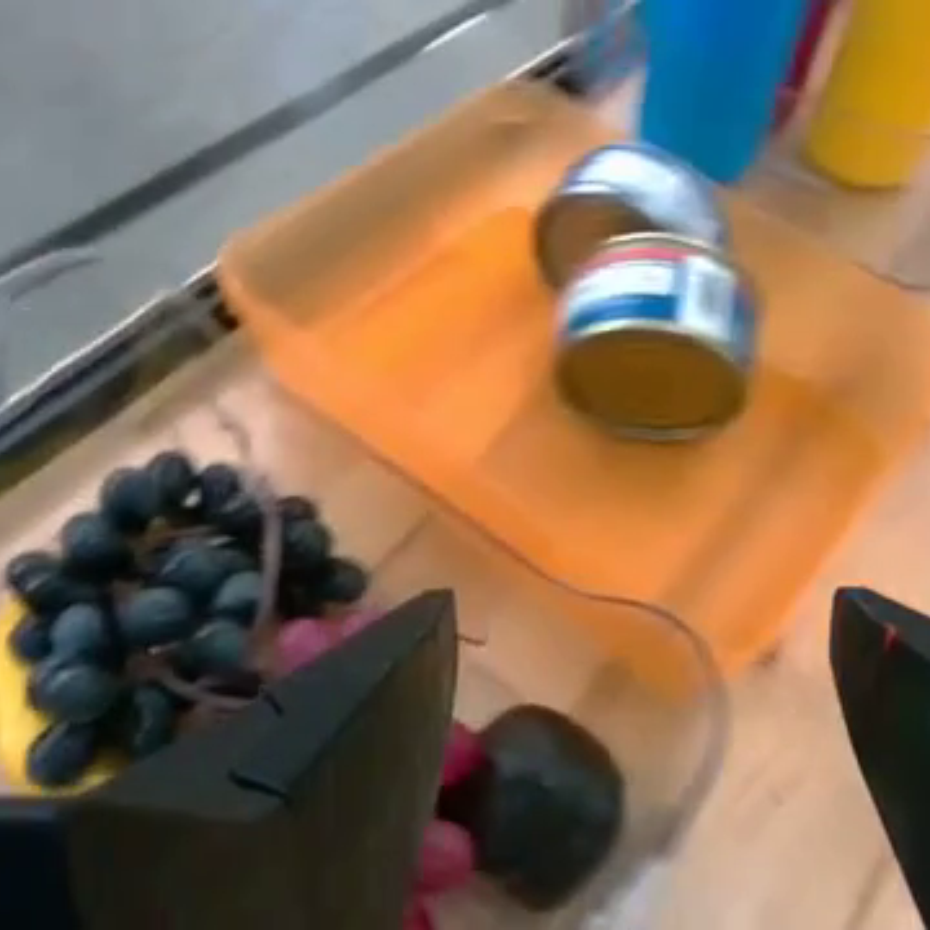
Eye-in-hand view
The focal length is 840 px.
A robot reported the blue bottle at [719, 40] as the more distant object compared with the red fruit at [450, 877]. Was that report accurate? Return JSON.
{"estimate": "yes"}

If the lens is focused on the red fruit at [450, 877], should I tell the photographer to turn the focus farther or nearer to sharpen the blue bottle at [719, 40]? Return JSON.
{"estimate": "farther"}

To list the red fruit at [450, 877] ahead of the blue bottle at [719, 40] when naming things across the image from one edge to the other, which edge, left or right, do you begin at? Return JSON.
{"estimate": "left"}

Starting at the middle of the photo, does the path to the blue bottle at [719, 40] head towards or away from the right border? Return JSON.
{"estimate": "towards"}

